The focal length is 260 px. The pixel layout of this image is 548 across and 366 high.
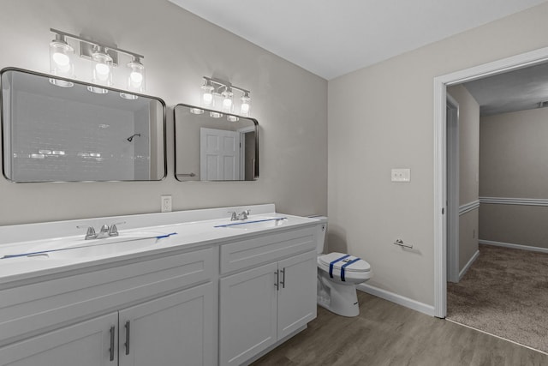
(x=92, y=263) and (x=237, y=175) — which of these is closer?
(x=92, y=263)

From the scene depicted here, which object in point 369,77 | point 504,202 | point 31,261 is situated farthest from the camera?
point 504,202

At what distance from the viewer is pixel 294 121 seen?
264 cm

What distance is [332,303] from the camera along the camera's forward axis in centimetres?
230

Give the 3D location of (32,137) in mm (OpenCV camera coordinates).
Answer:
(-1208, -227, 1300)

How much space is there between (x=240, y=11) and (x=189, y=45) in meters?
0.44

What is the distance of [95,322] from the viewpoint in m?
1.03

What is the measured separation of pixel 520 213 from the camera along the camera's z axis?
431cm

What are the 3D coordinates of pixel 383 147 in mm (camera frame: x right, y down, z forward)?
(1097, -361, 2605)

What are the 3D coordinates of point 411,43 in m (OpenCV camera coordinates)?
(1.21, -1.23, 2.29)

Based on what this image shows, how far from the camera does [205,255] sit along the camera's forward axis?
1.35 metres

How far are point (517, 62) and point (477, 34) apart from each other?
382mm

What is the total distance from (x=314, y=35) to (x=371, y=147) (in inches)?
47.7

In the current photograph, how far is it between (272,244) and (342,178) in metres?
1.56

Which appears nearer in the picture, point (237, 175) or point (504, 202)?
point (237, 175)

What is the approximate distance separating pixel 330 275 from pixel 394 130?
1.50 meters

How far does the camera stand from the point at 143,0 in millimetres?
1650

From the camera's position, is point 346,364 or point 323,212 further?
point 323,212

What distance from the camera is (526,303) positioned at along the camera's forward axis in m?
2.41

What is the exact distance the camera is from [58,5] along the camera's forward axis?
138 cm

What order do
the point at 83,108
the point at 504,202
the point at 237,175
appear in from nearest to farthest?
the point at 83,108, the point at 237,175, the point at 504,202

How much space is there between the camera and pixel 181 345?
127cm

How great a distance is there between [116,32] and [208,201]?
3.98ft
